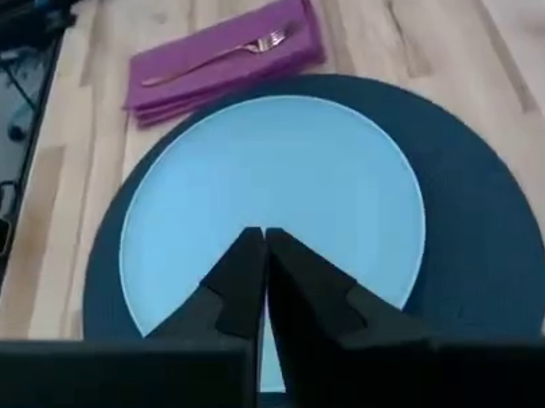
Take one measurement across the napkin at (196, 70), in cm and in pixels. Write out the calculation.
Real span: about 24.0 cm
Edge pixels: (126, 99), (317, 23)
Span in the image = sqrt((317 - 126)^2 + (99 - 23)^2) = 206 px
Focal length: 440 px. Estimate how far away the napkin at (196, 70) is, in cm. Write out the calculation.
Depth = focal length * real span / span in the image = 440 * 24.0 / 206 = 51.3 cm
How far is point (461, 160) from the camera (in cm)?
35.6
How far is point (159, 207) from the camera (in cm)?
43.4
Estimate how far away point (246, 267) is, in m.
0.080
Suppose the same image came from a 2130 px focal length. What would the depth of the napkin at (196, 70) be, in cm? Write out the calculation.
Depth = focal length * real span / span in the image = 2130 * 24.0 / 206 = 248.2 cm
